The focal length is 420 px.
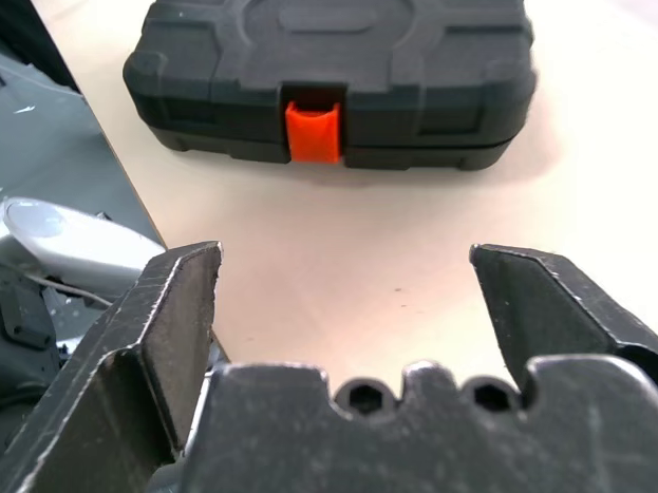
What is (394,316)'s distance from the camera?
0.217 metres

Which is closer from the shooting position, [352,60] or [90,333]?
[90,333]

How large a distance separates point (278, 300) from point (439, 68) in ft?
0.486

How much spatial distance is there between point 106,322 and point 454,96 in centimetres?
19.9

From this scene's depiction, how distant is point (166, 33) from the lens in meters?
0.247

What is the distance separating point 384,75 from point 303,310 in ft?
0.426

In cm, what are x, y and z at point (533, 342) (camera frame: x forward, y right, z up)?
(7.9, 3.8, -1.8)

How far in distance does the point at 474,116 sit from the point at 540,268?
16.2 cm

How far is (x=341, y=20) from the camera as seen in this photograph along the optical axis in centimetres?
24.2

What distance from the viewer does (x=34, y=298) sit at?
14.56 inches

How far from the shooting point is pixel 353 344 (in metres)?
0.212

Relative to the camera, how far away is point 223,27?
244 millimetres

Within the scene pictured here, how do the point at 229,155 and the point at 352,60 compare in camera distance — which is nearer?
the point at 352,60

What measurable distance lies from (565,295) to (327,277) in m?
0.164

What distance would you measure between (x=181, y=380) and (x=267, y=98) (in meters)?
0.183

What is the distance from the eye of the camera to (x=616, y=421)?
46 millimetres

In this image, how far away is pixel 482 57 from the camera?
0.723 feet

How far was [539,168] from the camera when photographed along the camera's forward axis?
25.0 centimetres

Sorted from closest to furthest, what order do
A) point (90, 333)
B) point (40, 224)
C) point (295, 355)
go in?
point (90, 333)
point (295, 355)
point (40, 224)

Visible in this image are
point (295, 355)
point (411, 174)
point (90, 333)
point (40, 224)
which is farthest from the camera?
point (40, 224)

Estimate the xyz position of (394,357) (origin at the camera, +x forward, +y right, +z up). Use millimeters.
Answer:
(208, 32, -54)

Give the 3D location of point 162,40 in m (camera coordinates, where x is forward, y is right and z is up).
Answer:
(0.244, -0.098, 0.122)

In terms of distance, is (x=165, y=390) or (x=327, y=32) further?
(x=327, y=32)
